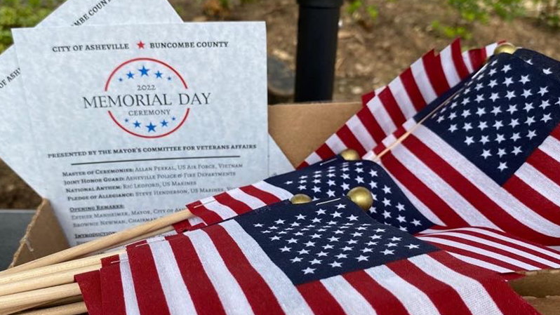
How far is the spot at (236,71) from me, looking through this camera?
approx. 40.8 cm

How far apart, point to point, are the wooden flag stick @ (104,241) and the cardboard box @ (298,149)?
approx. 13.5 cm

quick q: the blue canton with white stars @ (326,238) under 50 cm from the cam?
yes

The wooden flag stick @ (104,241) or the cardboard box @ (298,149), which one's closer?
the wooden flag stick

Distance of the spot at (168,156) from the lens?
approx. 42.6 cm

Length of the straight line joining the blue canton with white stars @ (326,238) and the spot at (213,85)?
approx. 12.9 cm

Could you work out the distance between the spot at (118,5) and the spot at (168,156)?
approx. 9.0 cm

